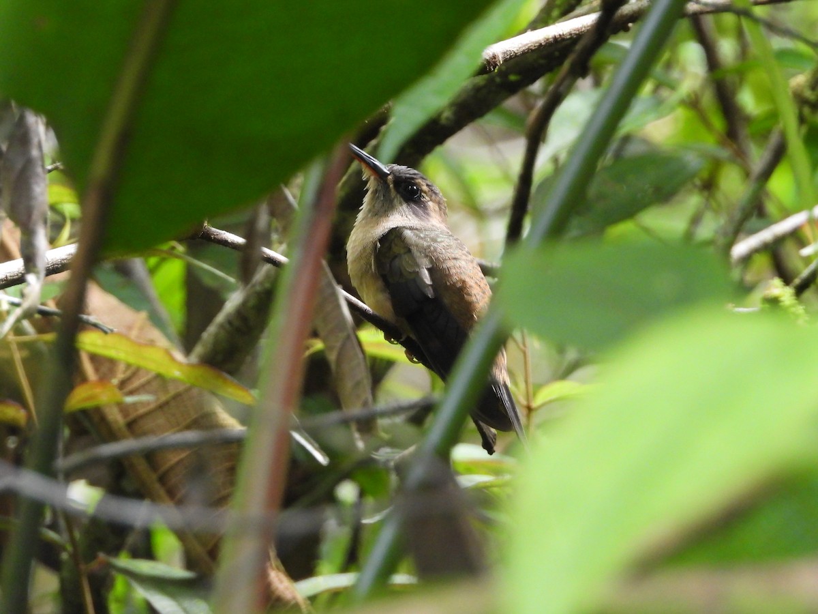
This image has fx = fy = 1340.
**Question:** Say which is more distant from the camera: the green leaf at pixel <604, 287> or the thin twig at pixel <221, 434>.
**Answer:** The thin twig

**Question:** What's the z-distance of the point at <161, 138> from the camera in inches?
**Answer:** 13.1 inches

**Question:** Tell me: the point at <217, 471> or the point at <317, 213>, which is nearer the camera?
**Answer:** The point at <317, 213>

**Question:** Guess how far the point at <345, 353> is from the lens. Give it in inches.
**Answer:** 20.7 inches

**Question:** how far is the green leaf at pixel <604, 287> from the thin twig at pixel <221, 434> in real life
Give it in inches.
**Answer:** 6.2 inches

